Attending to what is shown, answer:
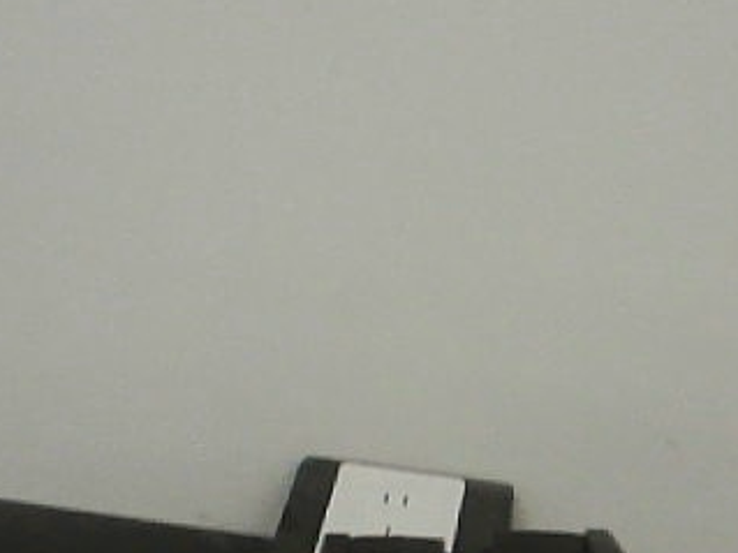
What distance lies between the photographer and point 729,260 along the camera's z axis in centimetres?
71.5

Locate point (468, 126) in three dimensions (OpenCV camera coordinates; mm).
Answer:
(64, -97, 736)

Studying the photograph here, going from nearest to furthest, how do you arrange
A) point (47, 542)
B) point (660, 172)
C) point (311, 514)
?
point (660, 172)
point (311, 514)
point (47, 542)

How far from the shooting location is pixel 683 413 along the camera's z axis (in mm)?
740

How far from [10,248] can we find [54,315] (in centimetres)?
5.5

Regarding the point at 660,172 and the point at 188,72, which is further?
the point at 188,72

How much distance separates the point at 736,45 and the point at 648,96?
0.06 meters

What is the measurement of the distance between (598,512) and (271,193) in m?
0.31

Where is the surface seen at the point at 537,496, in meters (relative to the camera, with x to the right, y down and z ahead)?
(0.116, 0.151, 0.774)

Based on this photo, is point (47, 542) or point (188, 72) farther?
point (47, 542)

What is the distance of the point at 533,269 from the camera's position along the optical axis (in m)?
0.74

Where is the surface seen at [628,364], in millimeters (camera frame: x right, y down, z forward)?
(171, 58, 742)

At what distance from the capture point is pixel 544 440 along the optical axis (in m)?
0.77

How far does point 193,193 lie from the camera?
30.91 inches

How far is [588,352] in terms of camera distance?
746 millimetres

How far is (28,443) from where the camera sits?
850 mm

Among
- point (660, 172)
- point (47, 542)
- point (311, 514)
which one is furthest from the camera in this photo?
point (47, 542)

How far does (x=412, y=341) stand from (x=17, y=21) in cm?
33.6

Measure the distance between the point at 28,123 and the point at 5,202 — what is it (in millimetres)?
58

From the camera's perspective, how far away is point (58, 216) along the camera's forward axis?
0.81m

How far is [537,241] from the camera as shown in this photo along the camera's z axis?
2.426 ft

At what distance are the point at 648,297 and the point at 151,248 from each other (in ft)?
1.11
